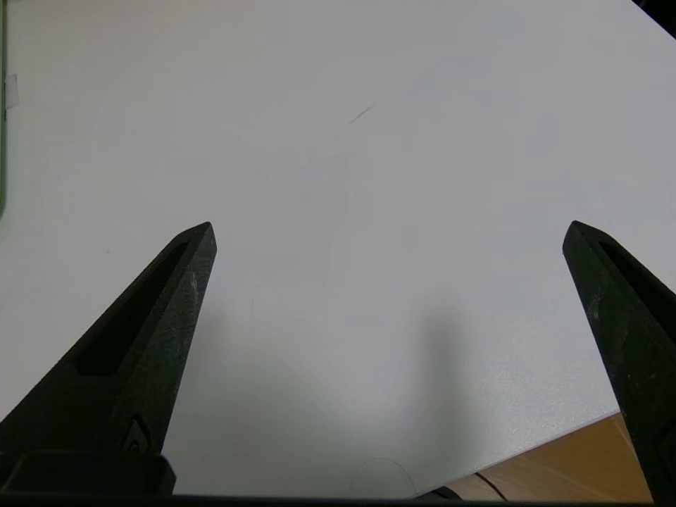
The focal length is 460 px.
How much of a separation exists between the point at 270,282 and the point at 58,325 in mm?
98

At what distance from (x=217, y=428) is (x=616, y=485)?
15.4 centimetres

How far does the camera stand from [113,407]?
6.8cm

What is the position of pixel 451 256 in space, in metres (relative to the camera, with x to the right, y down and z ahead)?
(0.053, 0.001, 0.212)

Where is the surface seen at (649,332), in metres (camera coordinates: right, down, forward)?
(0.056, 0.014, 0.081)

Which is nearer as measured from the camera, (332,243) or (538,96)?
(332,243)

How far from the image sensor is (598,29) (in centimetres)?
28.1

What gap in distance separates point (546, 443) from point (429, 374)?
0.05m

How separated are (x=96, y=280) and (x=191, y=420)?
0.09 meters

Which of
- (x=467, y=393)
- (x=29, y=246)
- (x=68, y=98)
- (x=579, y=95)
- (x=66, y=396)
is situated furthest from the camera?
(x=68, y=98)

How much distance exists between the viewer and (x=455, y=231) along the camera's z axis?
21.9 centimetres

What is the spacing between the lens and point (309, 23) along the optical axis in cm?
30.1

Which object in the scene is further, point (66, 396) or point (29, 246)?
point (29, 246)

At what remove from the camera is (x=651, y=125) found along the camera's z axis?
0.24 metres

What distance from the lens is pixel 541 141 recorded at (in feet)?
0.79

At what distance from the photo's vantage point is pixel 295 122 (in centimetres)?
26.0

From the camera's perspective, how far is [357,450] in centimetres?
17.5

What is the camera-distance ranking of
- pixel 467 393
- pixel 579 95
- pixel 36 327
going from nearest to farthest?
pixel 467 393 < pixel 36 327 < pixel 579 95

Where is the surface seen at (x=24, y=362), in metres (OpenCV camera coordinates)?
(-0.138, 0.048, 0.202)

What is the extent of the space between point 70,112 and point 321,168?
6.29 inches

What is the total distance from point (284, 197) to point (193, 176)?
52mm

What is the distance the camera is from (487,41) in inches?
11.10

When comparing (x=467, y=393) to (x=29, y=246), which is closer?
(x=467, y=393)
